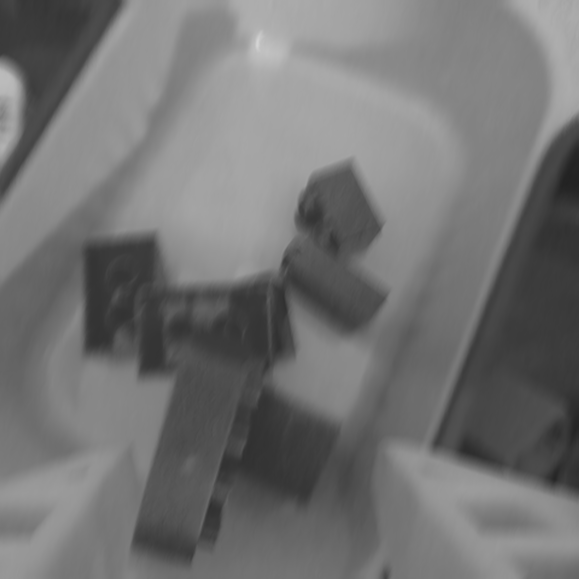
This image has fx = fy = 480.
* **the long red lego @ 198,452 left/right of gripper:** left
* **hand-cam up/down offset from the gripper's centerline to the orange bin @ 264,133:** 4.0 cm up
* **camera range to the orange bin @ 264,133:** 23.1 cm
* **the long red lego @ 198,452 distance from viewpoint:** 13.9 cm
